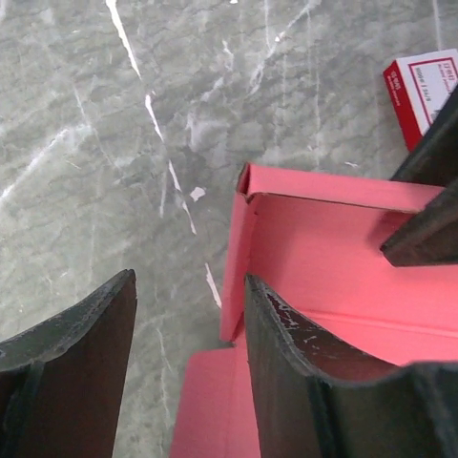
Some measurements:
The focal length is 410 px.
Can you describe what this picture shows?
A close-up from a gripper shows its dark fingers near a pinkish-red, thin-walled object on a grey surface with white veins, with a small red-and-white box at the upper right and other dark tips at the right edge.
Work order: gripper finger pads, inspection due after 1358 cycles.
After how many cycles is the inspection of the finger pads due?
The inspection is due after 1358 cycles.
How far should I advance the hand so its fingertips are level with the small red-and-white card near x=424, y=91 (cm)? No need to be exact. Digits only.
12
Is the small red-and-white card near x=424, y=91 sitting left or right of the fingertips?
right
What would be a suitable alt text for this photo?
Dark gripper fingers around the edge of an open, pinkish-red object on a grey marbled surface.
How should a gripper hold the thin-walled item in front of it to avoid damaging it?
Gently, with light pressure.
